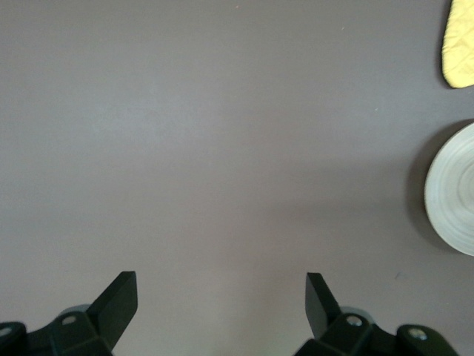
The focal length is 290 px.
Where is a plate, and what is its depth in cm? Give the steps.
Pixel: (449, 178)
Endpoints: (449, 139), (449, 244)
Apparent span = 244 - 139 = 105 px
Physical span ≈ 22.6 cm
Depth = focal length × physical span / apparent span = 290 × 22.6 / 105 = 62.4 cm
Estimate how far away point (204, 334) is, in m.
0.676
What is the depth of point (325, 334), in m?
0.100
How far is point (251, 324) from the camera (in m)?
0.671
